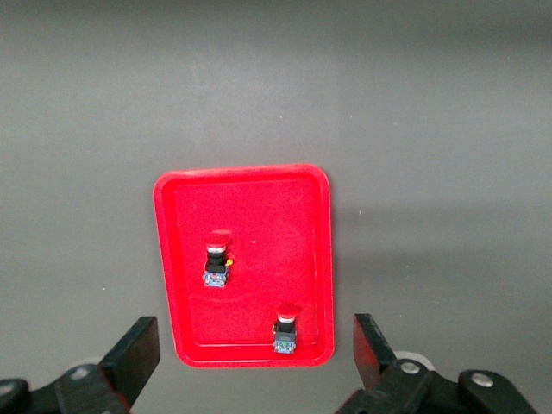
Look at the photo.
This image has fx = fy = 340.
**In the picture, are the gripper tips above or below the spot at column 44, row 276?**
below

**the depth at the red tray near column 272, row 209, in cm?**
53 cm

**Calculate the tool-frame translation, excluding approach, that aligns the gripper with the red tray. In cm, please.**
0 cm to the right and 3 cm up

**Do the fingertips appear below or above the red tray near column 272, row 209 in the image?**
below

